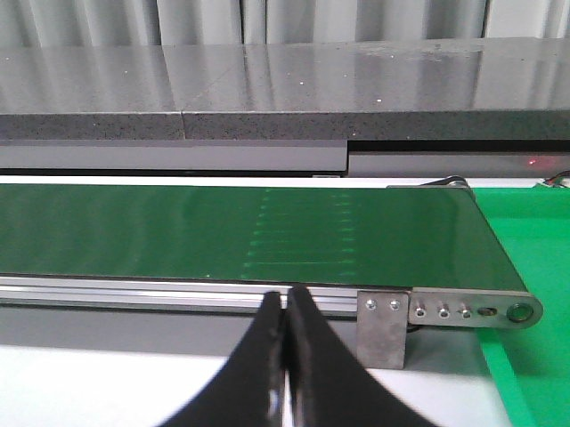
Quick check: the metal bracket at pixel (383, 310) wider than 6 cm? nope
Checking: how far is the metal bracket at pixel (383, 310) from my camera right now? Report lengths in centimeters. 29
